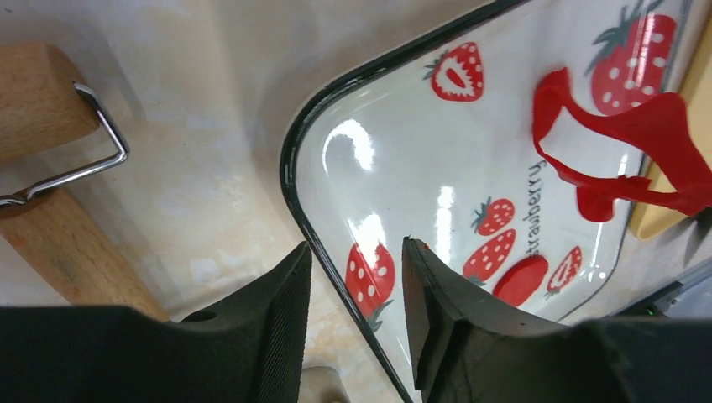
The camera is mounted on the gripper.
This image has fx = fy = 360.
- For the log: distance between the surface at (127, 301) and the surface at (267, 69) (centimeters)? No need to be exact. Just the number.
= 11
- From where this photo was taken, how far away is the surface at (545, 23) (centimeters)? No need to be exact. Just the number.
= 19
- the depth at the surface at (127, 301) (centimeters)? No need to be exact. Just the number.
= 15
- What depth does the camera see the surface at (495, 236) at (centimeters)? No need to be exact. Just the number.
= 28
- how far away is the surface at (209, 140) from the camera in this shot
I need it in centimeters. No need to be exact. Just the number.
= 15
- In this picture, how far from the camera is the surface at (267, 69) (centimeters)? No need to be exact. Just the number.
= 15
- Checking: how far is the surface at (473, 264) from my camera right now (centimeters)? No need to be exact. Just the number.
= 29
